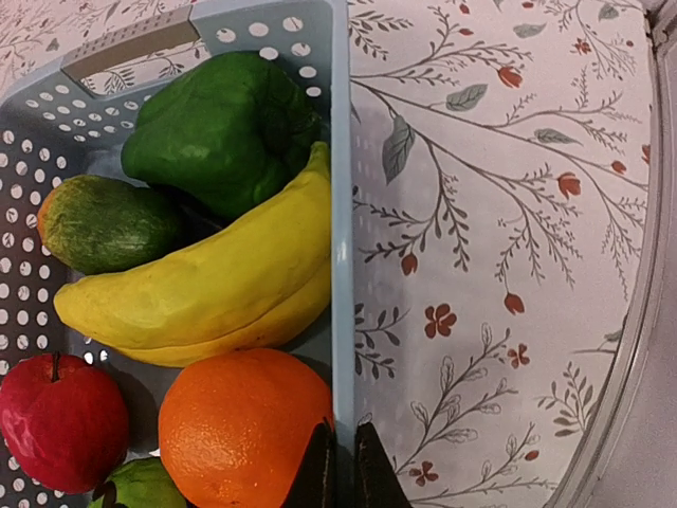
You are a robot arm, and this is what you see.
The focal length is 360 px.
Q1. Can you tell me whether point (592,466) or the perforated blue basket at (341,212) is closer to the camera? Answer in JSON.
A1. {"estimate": "perforated blue basket at (341,212)"}

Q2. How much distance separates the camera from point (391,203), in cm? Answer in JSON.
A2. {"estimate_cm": 17.9}

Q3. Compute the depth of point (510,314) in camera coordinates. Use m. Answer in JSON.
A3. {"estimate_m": 0.162}

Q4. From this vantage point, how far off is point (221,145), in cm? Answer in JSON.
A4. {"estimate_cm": 11.8}

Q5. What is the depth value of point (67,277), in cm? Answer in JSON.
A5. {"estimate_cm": 18.2}

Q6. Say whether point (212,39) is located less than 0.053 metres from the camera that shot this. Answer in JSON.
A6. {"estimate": false}

